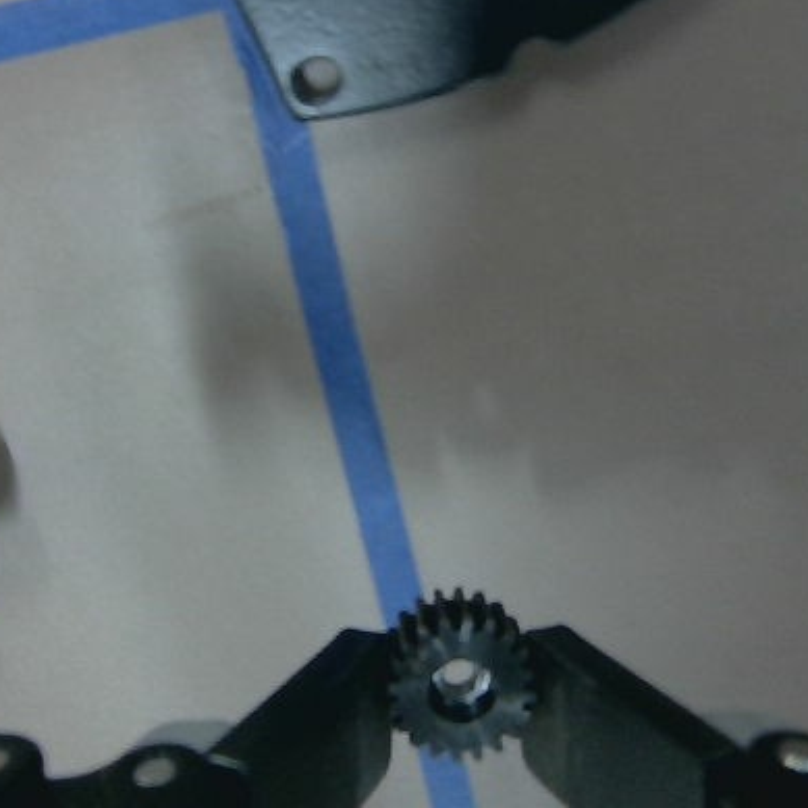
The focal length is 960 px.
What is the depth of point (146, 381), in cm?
20.0
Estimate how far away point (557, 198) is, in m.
0.188
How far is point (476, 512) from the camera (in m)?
0.206
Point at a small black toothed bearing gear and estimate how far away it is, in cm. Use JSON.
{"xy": [464, 692], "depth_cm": 13.6}
